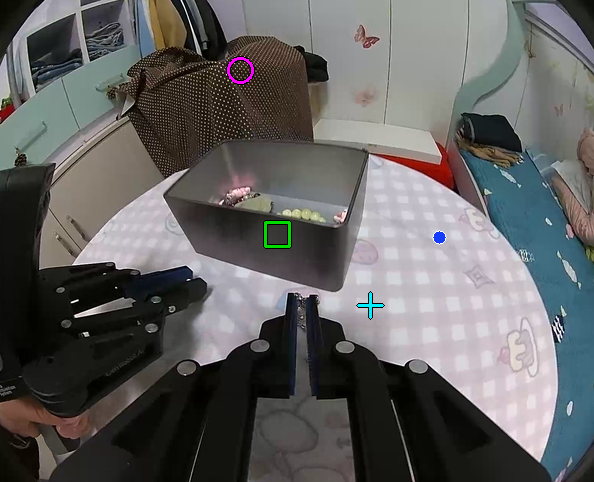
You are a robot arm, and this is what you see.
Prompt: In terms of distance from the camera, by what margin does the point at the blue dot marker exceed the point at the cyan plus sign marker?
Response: About 3.2 centimetres.

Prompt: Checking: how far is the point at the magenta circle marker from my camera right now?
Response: About 50.4 centimetres.

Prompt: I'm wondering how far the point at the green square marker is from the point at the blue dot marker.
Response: About 15.3 centimetres.

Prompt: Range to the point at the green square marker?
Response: About 14.1 centimetres.

